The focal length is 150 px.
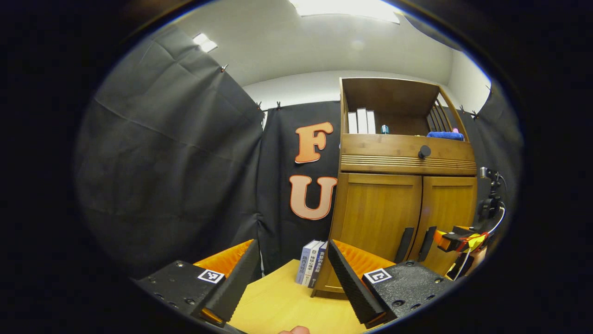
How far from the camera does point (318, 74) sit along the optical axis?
1.70 m

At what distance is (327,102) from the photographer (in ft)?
3.45

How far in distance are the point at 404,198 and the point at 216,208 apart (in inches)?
34.88

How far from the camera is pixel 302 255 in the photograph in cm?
54.7

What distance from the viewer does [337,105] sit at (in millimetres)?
999

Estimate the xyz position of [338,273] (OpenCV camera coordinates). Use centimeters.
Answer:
(3.8, 10.3, 9.6)

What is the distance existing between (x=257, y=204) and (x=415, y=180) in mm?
1036

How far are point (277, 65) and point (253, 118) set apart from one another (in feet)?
5.00

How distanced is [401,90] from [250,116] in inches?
42.83

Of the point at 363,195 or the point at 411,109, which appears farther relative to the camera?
the point at 411,109

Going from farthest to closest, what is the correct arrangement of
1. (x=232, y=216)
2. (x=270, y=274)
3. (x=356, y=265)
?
(x=232, y=216) > (x=270, y=274) > (x=356, y=265)

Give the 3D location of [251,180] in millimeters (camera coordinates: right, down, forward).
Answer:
(-325, 88, 1069)

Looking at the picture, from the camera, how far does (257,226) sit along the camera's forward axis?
105.3 centimetres

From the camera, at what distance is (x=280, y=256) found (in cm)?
100.8

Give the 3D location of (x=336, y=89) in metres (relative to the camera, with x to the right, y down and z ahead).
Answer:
(0.514, -1.133, 1.554)

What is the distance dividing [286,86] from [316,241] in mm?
2134

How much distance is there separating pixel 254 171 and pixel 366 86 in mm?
1005

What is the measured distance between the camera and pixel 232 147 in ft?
2.96

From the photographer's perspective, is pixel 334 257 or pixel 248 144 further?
pixel 248 144

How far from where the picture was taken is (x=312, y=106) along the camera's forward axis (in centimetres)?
111.9

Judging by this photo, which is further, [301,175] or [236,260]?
[301,175]

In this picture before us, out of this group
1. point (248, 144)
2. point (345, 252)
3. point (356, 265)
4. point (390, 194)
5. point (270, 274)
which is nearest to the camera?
point (356, 265)

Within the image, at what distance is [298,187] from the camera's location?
39.77 inches
